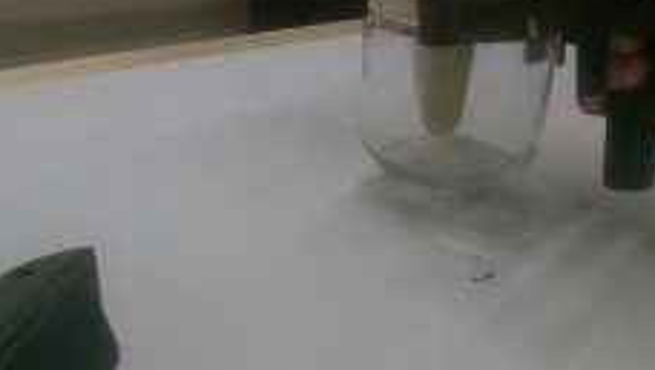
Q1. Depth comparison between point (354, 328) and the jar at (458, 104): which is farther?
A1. jar at (458, 104)

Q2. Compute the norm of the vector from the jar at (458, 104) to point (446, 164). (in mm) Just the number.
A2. 29

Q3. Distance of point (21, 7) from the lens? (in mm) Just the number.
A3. 1454

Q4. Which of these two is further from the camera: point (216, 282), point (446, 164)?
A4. point (446, 164)

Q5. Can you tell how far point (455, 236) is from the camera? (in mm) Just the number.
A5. 287

